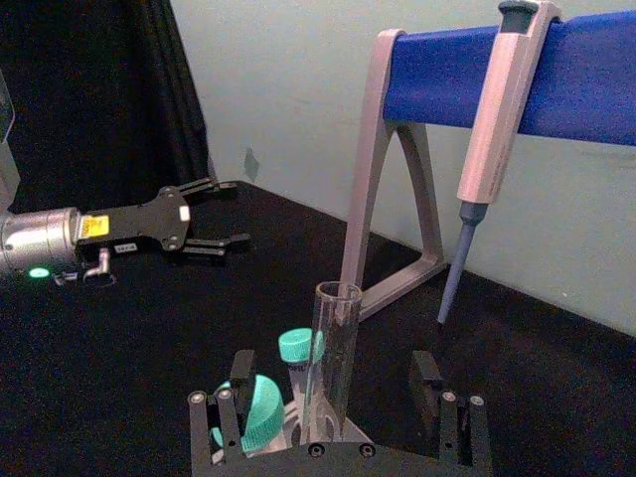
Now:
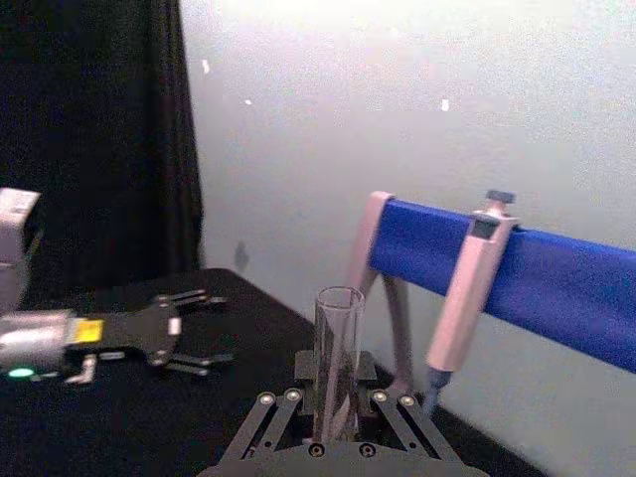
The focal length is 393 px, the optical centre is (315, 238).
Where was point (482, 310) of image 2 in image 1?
[519, 129]
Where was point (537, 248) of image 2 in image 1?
[585, 36]
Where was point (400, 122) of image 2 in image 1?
out of view
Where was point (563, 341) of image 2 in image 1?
[621, 140]
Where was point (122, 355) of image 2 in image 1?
[134, 247]
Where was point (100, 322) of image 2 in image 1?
[107, 217]
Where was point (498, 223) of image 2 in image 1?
[535, 9]
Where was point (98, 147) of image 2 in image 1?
[81, 66]
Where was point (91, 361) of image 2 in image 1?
[105, 254]
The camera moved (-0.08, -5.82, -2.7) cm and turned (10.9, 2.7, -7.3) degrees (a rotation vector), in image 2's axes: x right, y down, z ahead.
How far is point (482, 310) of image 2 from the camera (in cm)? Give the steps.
In image 1: (519, 129)
Lens distortion: small
Without the rotation = (519, 129) rotated by (-10.9, -2.7, 7.3) degrees = (498, 232)
Parallax in y = 232 - 310 = -78 px
Pixels from centre = 232 - 238 = -6 px
Depth = (focal length * move down - pixels from centre * move ahead) / parallax = (393 * (-5.82) - (-6) * (-2.7)) / (-78) = (-2287.26 - 16.2) / (-78) = -2303.46 / (-78) = 29.5 cm
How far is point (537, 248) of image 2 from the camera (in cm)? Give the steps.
In image 1: (585, 36)
Lens distortion: small
Without the rotation = (585, 36) rotated by (-10.9, -2.7, 7.3) degrees = (559, 158)
Parallax in y = 158 - 248 = -90 px
Pixels from centre = 158 - 238 = -80 px
Depth = (focal length * move down - pixels from centre * move ahead) / parallax = (393 * (-5.82) - (-80) * (-2.7)) / (-90) = (-2287.26 - 216) / (-90) = -2503.26 / (-90) = 27.8 cm
